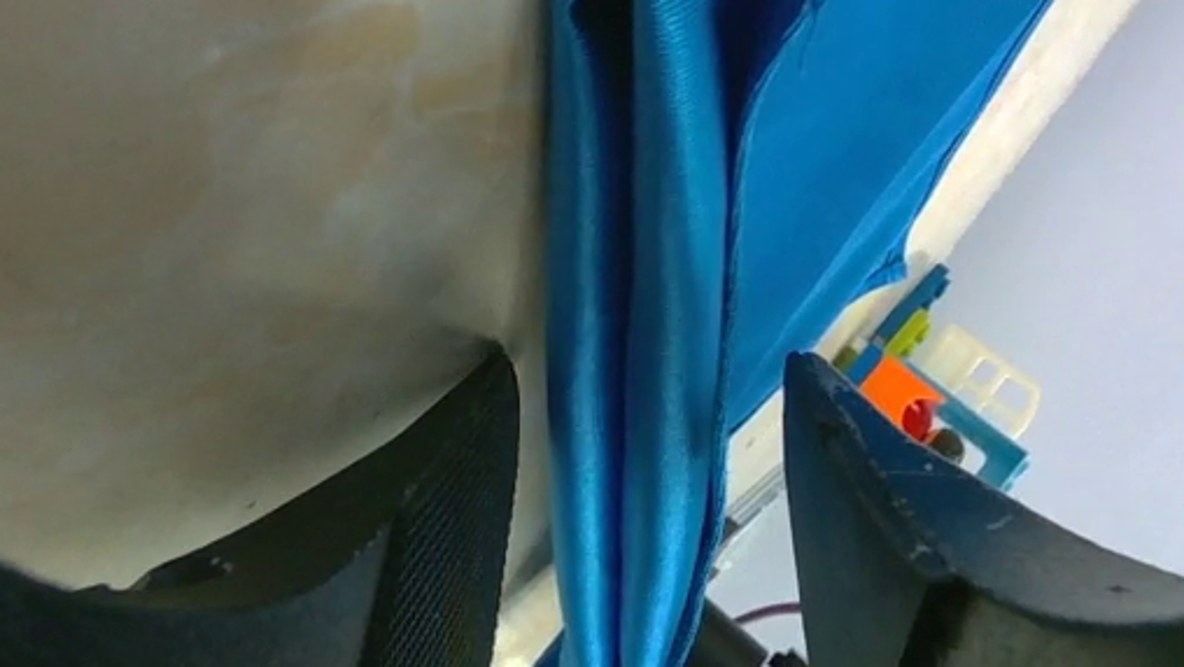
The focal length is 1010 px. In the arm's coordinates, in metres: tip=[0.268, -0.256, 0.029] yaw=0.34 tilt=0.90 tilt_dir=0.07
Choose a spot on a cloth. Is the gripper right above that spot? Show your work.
Cloth: at (793, 15)
Where the gripper would land: (648, 378)
Offset right in the picture ~ 0.028 m
Offset up in the picture ~ 0.053 m
Picture right, in the arm's axes = (cos(yaw), sin(yaw)) = (cos(0.34), sin(0.34)) = (0.943, 0.333)
Picture up, in the arm's axes = (-sin(yaw), cos(yaw)) = (-0.333, 0.943)
Move = offset right * picture right + offset up * picture up = 0.028 * (0.943, 0.333) + 0.053 * (-0.333, 0.943) = (0.009, 0.059) m
New position = tip + move = (0.268, -0.256) + (0.009, 0.059) = (0.277, -0.197) m
Length of the move = sqrt(0.009**2 + 0.059**2) = 0.060 m
Lined up (within 0.02 m)? 0.060 >= 0.02, so no
